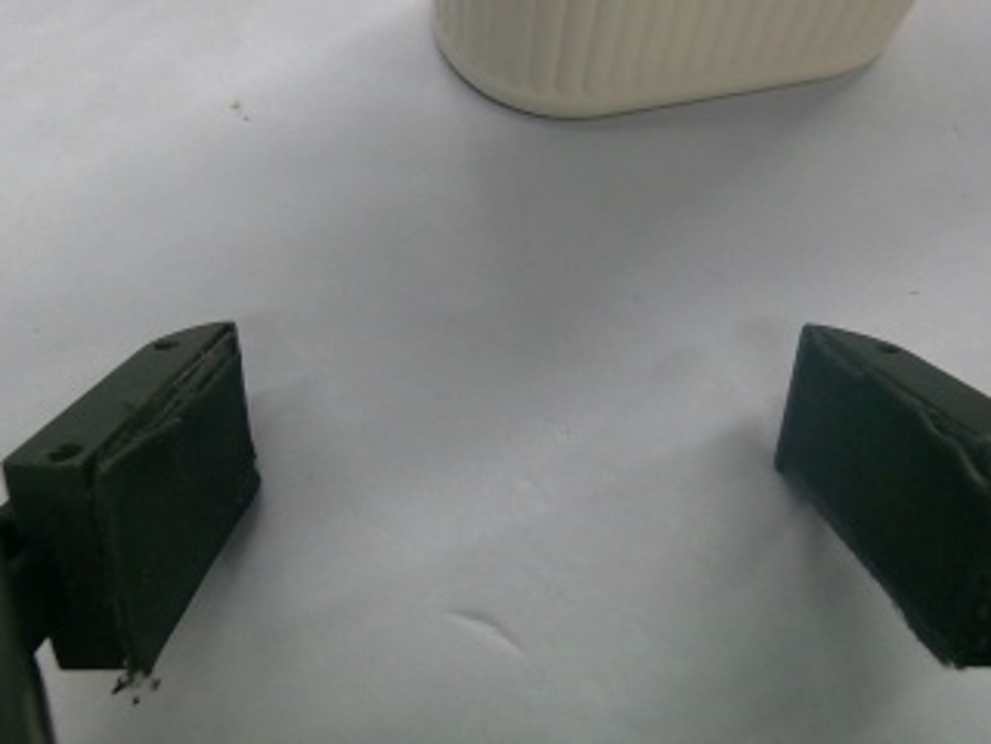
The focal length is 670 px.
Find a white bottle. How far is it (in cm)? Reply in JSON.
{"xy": [571, 57], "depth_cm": 11.6}
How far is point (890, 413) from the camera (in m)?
0.073
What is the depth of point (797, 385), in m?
0.090
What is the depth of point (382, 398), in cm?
10.7
